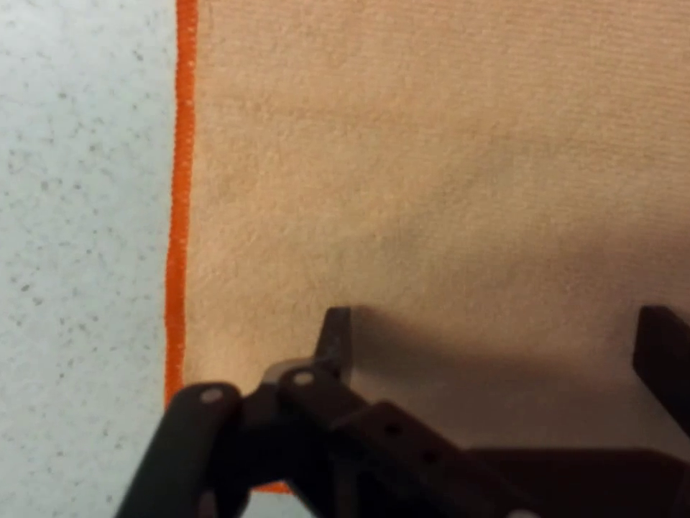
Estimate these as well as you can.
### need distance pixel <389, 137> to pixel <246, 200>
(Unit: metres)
0.047 m

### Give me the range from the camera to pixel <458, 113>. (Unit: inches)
5.7 in

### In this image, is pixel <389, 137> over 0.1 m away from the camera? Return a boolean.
true

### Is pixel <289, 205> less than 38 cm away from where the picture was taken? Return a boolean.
true

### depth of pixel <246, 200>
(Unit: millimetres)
162 mm

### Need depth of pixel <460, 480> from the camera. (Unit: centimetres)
7.7 cm

